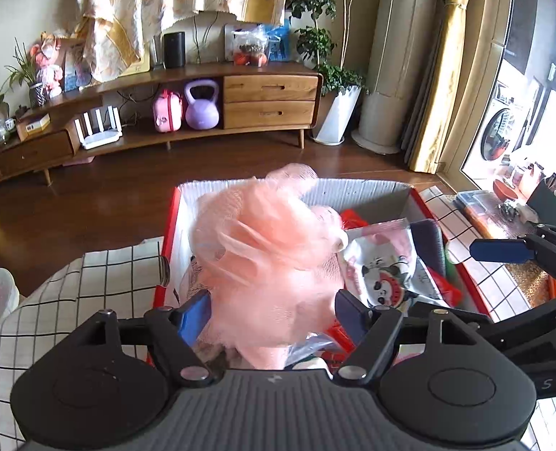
* **pixel (142, 314) depth estimate:** 26 centimeters
* **pixel (373, 249) compared to pixel (51, 202), nearer:** pixel (373, 249)
* **pixel (301, 82) camera distance:** 125 centimeters
* **which farther pixel (150, 15) vs pixel (240, 134):** pixel (240, 134)
* **lens-to-pixel (335, 43) distance:** 127 centimeters
* **Euclidean distance pixel (51, 202) to pixel (142, 314):** 136 centimeters
* **3D distance between pixel (373, 249) and pixel (150, 15):** 146 centimeters
